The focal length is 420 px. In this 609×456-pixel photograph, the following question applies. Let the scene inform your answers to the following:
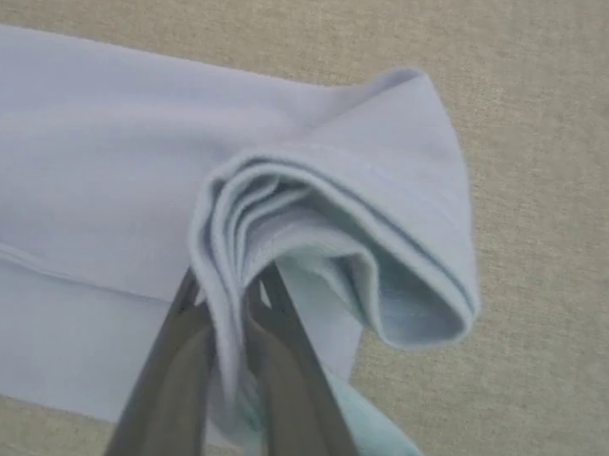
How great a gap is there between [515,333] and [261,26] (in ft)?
0.560

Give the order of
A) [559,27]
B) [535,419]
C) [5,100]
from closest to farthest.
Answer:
1. [5,100]
2. [535,419]
3. [559,27]

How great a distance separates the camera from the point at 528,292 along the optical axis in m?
0.193

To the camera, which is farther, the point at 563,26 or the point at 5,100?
the point at 563,26

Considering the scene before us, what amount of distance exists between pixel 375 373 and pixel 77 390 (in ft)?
0.409

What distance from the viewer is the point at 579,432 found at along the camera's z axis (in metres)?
0.192

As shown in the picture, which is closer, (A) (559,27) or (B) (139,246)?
(B) (139,246)

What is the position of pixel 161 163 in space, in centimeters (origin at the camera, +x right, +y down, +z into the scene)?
(-5.9, -2.7, 16.7)

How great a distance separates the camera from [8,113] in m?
0.158

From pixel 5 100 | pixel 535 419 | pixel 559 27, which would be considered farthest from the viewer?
pixel 559 27

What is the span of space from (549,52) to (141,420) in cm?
22.9

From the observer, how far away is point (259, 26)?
18.8 centimetres

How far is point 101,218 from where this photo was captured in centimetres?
16.3

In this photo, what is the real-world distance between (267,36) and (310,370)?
0.533ft

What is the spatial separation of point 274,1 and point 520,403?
0.202 metres

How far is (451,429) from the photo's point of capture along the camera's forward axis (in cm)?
18.4

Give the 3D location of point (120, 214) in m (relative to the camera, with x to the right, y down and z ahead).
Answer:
(-0.076, -0.005, 0.164)

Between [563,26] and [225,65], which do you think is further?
[563,26]

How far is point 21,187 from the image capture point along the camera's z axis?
0.157 metres

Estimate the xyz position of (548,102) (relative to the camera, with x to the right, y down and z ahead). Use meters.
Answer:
(0.106, -0.056, 0.205)

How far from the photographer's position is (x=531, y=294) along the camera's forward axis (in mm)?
193

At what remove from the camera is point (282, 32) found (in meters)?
0.189

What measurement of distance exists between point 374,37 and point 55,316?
0.189 meters
